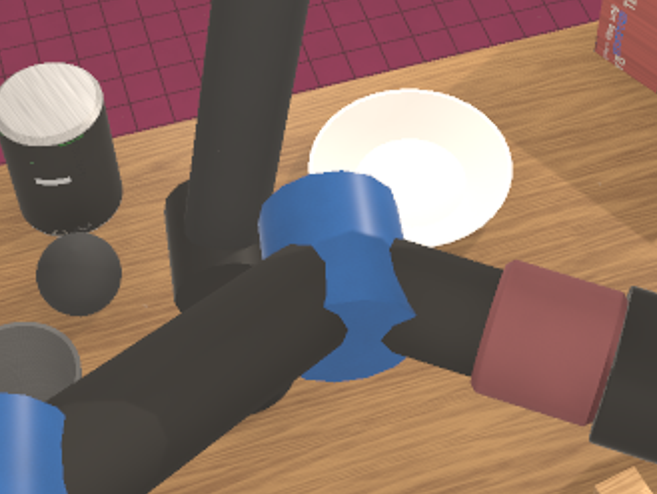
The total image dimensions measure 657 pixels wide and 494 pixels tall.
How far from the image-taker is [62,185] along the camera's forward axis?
1035 millimetres

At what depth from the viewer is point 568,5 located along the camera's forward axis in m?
2.356

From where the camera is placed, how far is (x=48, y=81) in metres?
1.027

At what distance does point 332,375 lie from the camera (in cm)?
67.0

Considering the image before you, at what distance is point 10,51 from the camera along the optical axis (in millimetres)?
2325

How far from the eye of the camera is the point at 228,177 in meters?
0.822

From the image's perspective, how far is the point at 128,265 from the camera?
1071mm

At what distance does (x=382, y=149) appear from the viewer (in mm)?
1122

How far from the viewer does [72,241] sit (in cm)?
101.6
